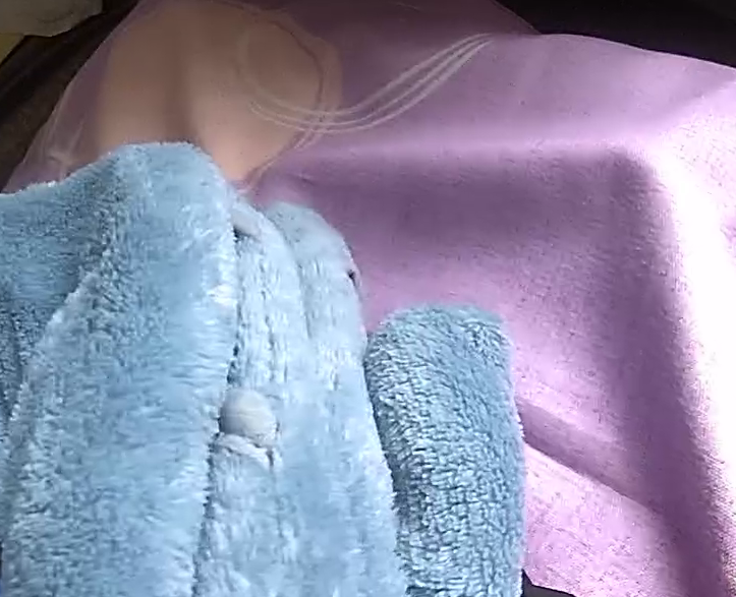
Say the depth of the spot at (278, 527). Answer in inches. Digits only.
3.0
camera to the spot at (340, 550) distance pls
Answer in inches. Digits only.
3.0
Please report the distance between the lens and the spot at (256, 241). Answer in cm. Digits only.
10.5
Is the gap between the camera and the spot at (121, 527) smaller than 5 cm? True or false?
false
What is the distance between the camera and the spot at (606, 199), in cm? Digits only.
14.1
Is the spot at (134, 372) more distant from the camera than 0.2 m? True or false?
false
